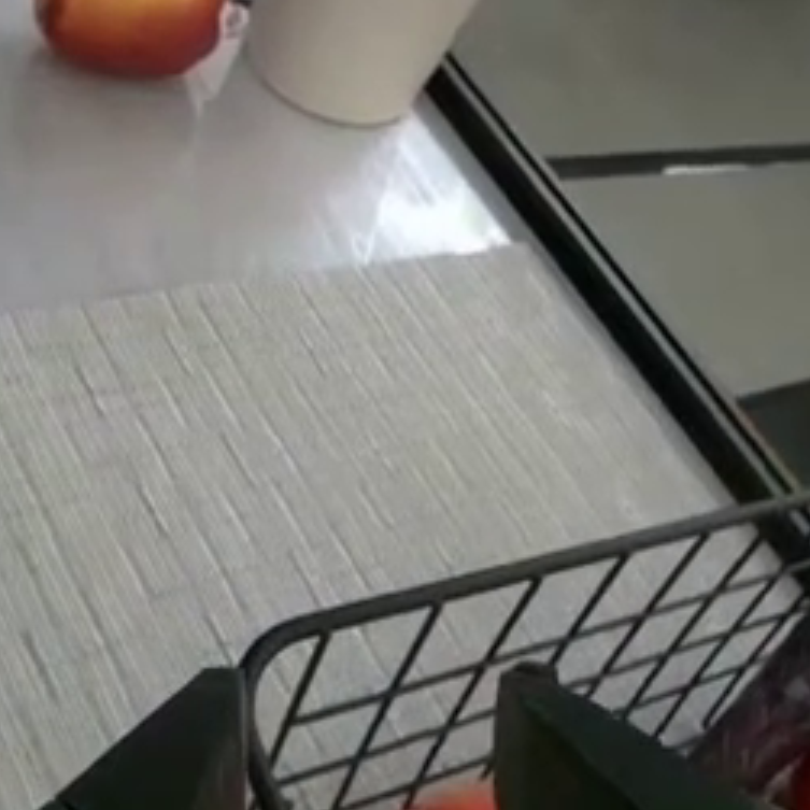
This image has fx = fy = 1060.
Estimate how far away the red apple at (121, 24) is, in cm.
46.3
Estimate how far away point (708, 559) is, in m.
0.43
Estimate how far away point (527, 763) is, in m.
0.10
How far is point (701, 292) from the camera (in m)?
2.08
